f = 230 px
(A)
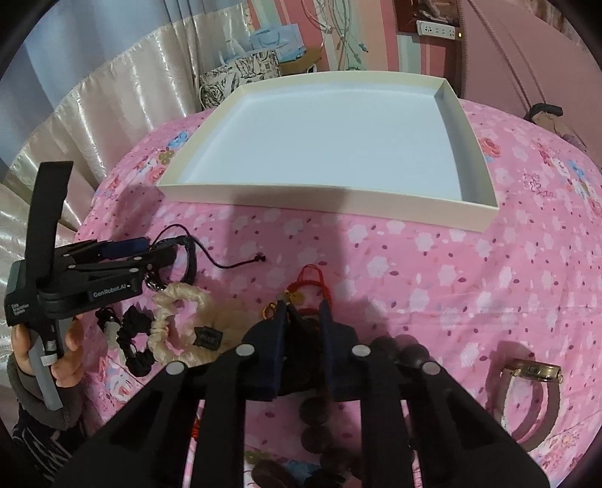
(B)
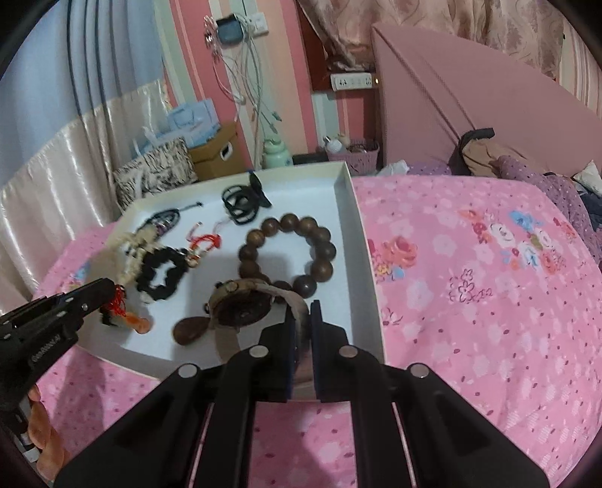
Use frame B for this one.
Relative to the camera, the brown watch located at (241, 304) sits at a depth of 154 mm.
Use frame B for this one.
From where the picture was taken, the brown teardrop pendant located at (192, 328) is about 171 mm away.
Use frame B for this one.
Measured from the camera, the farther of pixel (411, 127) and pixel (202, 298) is pixel (411, 127).
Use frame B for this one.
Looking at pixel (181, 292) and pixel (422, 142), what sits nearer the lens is pixel (181, 292).
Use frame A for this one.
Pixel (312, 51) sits 627 mm from the camera.
